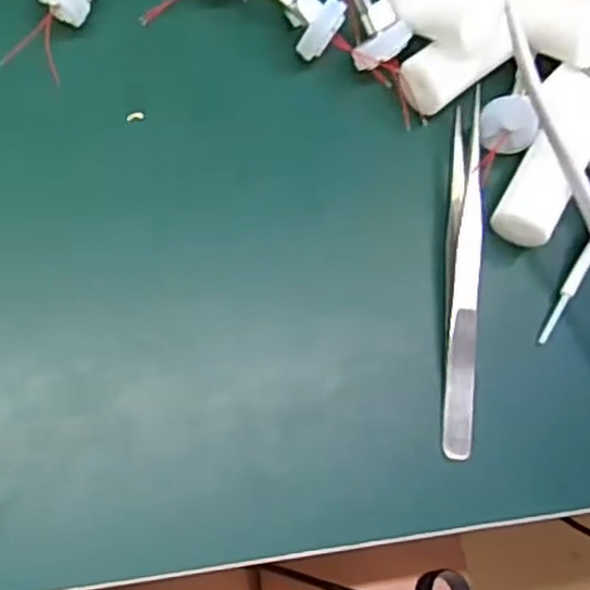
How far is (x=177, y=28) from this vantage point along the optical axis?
293 millimetres

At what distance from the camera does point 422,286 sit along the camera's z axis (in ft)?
0.963

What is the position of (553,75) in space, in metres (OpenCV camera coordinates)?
(0.090, -0.075, 0.314)

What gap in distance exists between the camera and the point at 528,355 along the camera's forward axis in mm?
298

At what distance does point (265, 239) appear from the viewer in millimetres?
281

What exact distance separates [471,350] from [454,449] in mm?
36

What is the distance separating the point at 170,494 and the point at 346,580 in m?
0.234

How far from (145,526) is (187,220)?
0.359ft

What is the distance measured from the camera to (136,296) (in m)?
0.263

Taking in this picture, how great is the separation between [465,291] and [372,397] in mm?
50

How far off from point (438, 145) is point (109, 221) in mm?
126

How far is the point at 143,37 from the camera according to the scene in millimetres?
290

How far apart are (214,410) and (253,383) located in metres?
0.017

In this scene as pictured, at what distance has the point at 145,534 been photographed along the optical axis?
0.791ft

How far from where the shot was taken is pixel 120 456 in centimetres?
24.6

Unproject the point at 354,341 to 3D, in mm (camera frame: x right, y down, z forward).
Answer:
(20, 19, 280)

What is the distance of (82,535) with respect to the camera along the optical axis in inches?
9.29

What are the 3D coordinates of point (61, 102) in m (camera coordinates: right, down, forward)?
(-0.084, -0.066, 0.274)
